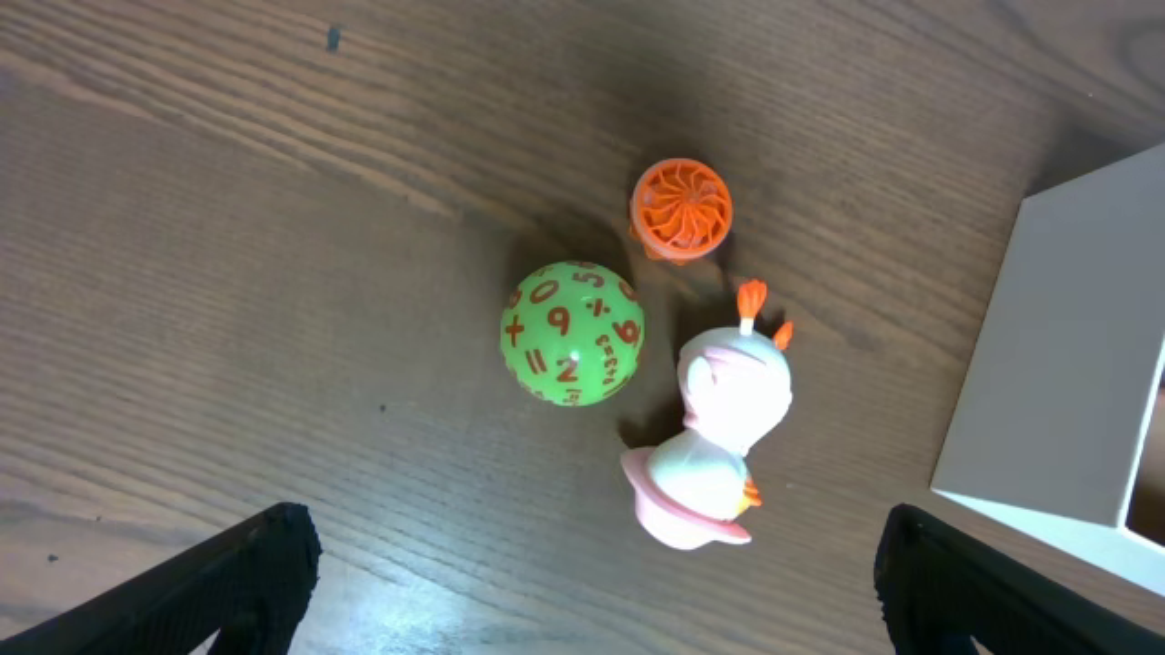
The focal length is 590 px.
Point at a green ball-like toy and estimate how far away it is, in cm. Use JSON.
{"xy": [572, 317], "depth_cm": 24.2}
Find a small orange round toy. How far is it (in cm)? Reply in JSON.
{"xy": [681, 201], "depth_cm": 29.6}
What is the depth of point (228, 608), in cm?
7.8
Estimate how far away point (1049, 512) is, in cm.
24.1
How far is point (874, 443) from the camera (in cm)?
32.1
